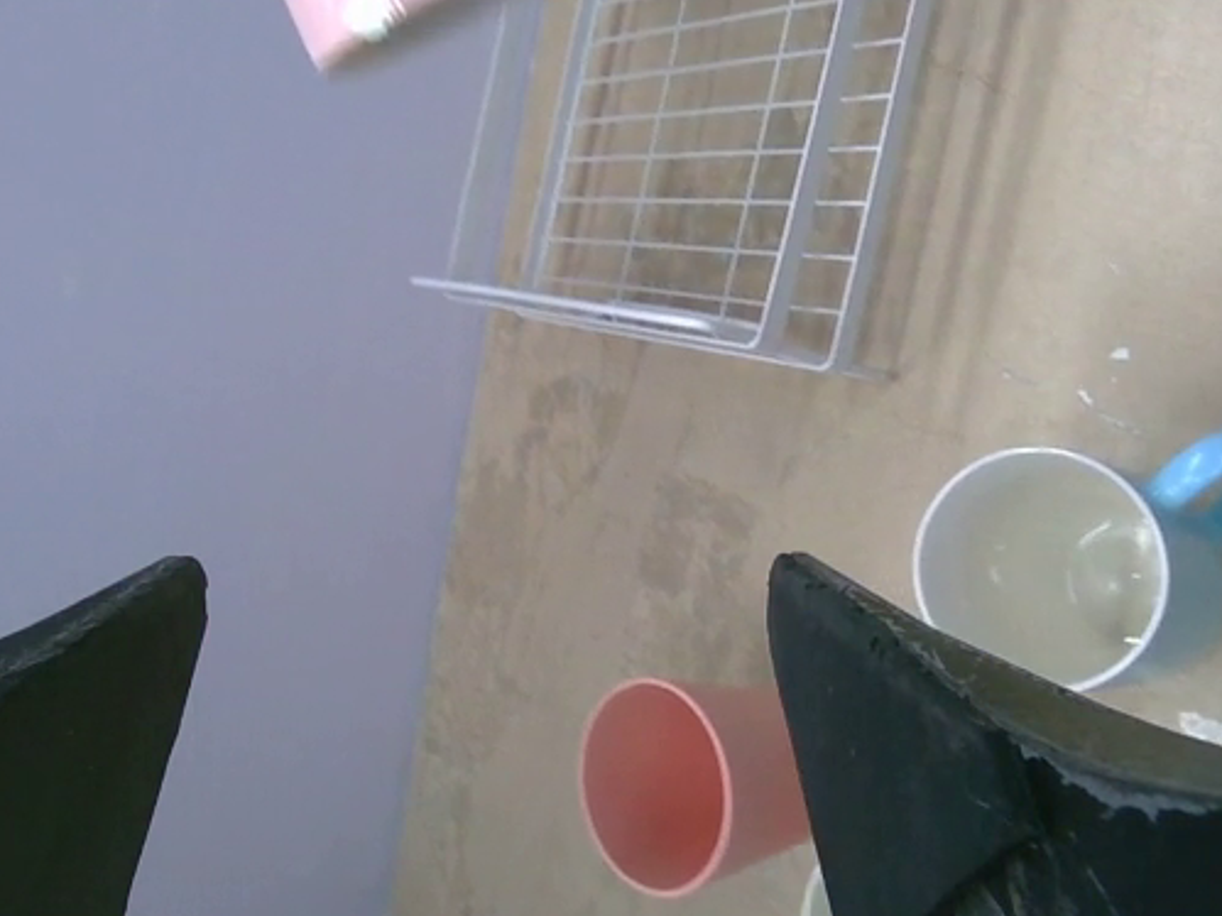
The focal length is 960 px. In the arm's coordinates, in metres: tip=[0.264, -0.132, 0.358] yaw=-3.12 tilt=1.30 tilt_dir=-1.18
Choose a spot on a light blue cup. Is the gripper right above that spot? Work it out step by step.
Light blue cup: pixel (1076, 571)
Spot straight below the gripper: (1160, 637)
Gap right in the image ~ -0.056 m
Gap up in the image ~ 0.032 m
Image right, in the arm's axes = (cos(yaw), sin(yaw)) = (cos(-3.12), sin(-3.12)) = (-1.000, -0.022)
Image up, in the arm's axes = (-sin(yaw), cos(yaw)) = (0.022, -1.000)
Move = gap right * image right + gap up * image up = -0.056 * (-1.000, -0.022) + 0.032 * (0.022, -1.000) = (0.057, -0.031) m
Goal = tip + move = (0.264, -0.132) + (0.057, -0.031) = (0.321, -0.163) m
Distance to move = sqrt(0.057**2 + (-0.031)**2) = 0.065 m
Lined up (within 0.02 m)? 0.065 >= 0.02, so no
